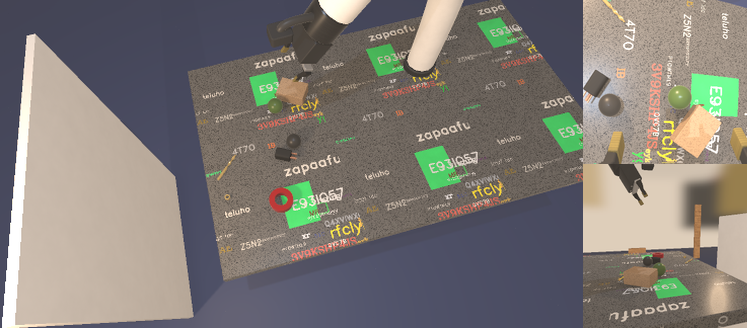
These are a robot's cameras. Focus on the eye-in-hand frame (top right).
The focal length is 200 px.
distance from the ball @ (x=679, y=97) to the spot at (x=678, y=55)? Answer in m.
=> 0.092 meters.
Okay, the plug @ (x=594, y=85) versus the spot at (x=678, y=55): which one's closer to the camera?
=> The plug @ (x=594, y=85).
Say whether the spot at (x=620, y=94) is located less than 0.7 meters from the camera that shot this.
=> Yes.
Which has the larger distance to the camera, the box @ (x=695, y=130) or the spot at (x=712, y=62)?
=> The spot at (x=712, y=62).
